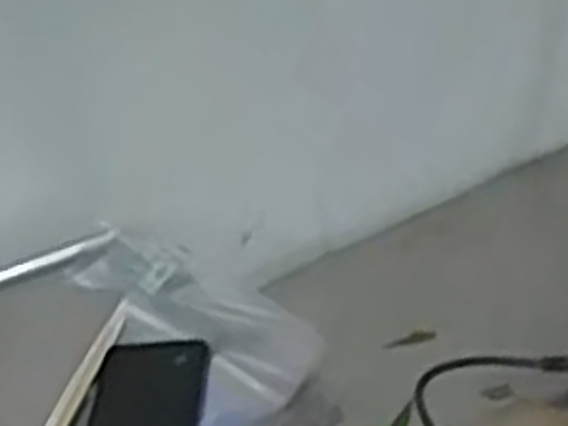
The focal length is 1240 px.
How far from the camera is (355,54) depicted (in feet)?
3.65

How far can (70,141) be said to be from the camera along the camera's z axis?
40.62 inches

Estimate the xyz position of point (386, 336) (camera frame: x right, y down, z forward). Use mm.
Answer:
(84, 101, 1017)

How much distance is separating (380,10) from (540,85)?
7.95 inches

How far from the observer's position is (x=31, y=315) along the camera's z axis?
2.883ft

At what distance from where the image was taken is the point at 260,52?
107.4 centimetres

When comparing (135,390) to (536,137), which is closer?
(135,390)

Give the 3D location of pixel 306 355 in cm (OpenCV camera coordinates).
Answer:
(1.5, 9.5, 82.8)

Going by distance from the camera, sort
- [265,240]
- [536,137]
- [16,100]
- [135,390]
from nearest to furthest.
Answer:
[135,390] → [16,100] → [265,240] → [536,137]

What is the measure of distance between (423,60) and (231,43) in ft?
0.63

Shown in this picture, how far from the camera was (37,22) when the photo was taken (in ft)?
3.21

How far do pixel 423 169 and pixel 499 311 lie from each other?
16.8cm

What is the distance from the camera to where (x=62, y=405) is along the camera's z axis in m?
0.78

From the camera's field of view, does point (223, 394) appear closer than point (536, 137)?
Yes

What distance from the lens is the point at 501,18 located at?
1.18 meters

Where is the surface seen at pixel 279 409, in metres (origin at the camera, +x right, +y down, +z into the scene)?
(-0.003, 0.124, 0.781)

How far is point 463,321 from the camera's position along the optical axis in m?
1.07

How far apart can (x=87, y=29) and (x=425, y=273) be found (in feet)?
1.17

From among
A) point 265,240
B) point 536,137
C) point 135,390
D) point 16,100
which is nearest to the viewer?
point 135,390

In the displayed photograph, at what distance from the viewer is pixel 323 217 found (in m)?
1.14

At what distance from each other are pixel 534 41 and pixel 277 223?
0.31m

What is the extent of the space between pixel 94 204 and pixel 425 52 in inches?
13.18

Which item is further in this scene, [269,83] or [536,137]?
[536,137]
